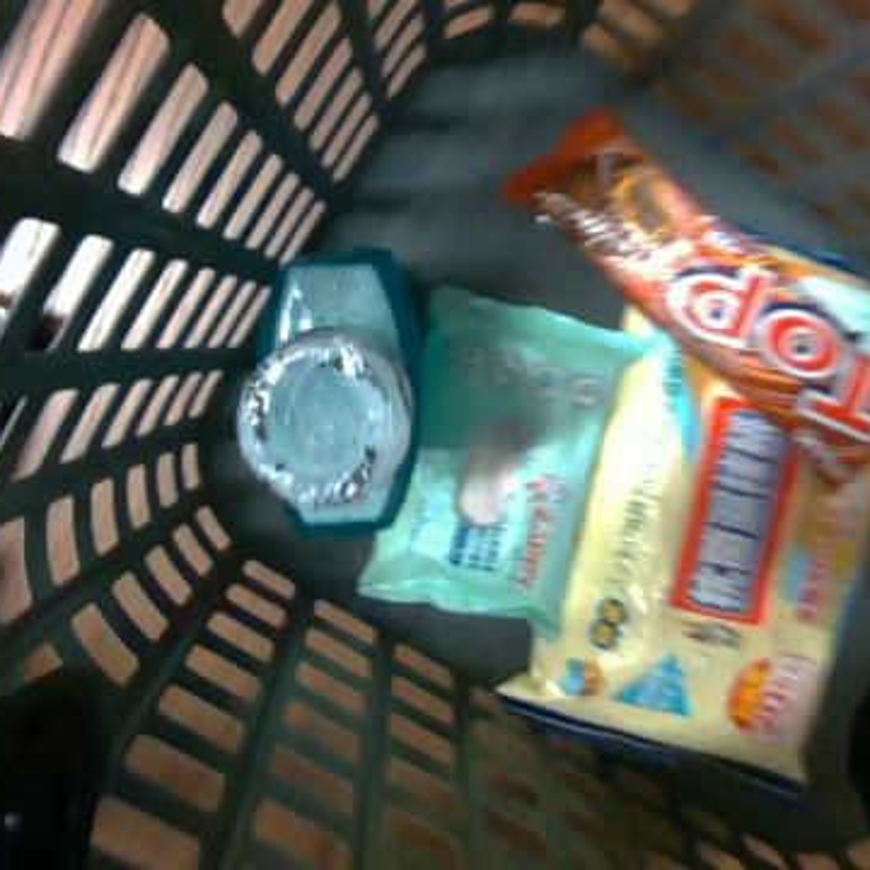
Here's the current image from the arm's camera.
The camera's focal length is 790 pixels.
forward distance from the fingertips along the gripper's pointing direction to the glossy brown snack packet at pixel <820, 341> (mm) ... 189
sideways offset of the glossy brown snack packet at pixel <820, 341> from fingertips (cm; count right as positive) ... +12.1
